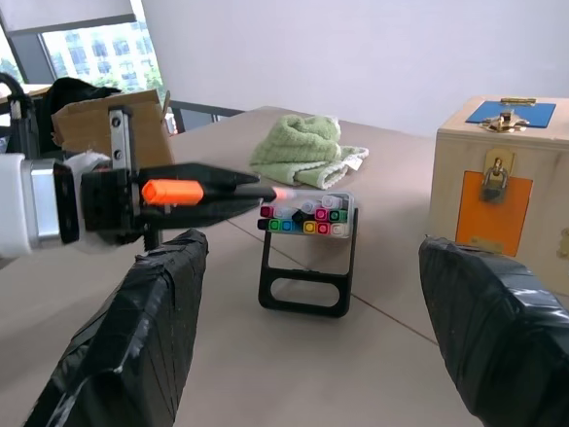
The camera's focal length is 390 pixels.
Depth estimate for the orange-ended pen, please. Measure in m. -> 0.219
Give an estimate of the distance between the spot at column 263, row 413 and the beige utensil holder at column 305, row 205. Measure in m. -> No beige utensil holder in view
is the spot at column 170, row 185 nearer to camera compared to the pen holder
True or false? -> True
